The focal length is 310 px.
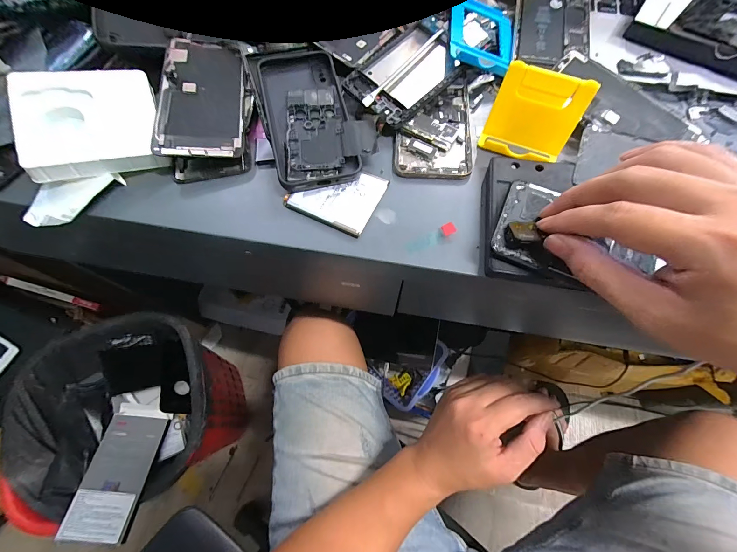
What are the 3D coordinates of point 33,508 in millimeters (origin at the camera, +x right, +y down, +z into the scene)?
(-550, 382, 517)

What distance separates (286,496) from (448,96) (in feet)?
1.61

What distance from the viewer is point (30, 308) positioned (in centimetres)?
76.9

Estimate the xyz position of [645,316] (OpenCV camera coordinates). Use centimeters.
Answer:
(15.3, 2.2, 17.3)

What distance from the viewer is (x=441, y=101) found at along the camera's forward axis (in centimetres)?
31.3

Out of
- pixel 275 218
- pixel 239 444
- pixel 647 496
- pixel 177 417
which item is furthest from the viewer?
pixel 239 444

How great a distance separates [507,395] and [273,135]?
329 millimetres

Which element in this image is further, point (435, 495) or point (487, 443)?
point (435, 495)

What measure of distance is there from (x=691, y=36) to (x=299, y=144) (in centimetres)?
40.5

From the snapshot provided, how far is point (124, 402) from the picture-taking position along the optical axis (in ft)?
1.89

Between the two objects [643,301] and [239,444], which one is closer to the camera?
[643,301]

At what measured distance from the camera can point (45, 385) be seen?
0.60m

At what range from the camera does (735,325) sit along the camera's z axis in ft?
0.48

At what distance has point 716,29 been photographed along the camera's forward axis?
0.31 meters

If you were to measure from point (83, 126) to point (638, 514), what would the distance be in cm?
71.4

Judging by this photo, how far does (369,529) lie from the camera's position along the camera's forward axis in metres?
0.30

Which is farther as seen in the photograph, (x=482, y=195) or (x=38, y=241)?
(x=38, y=241)

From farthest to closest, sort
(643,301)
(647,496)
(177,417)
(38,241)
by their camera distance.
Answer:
(177,417) > (38,241) > (647,496) > (643,301)

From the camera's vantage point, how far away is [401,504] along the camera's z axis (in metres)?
0.31

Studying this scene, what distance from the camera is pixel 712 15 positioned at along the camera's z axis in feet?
1.05

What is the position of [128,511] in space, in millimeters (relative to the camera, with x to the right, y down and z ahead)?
(-373, 366, 487)

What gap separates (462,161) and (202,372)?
0.58 meters

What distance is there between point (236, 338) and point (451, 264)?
89.1cm
